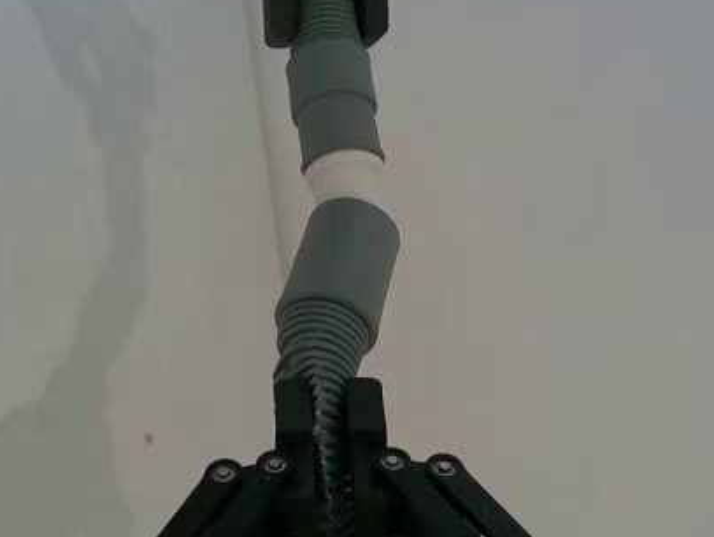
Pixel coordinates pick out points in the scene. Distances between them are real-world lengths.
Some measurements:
- point 218,420 to point 6,118 dist: 16.3 cm
- point 328,48 range from camera: 22.5 cm
- point 709,336 ↔ point 160,246 distance: 32.3 cm
- camera-nearest of point 160,246 and point 614,186: point 160,246
- point 218,420 distance from viewpoint: 32.5 cm
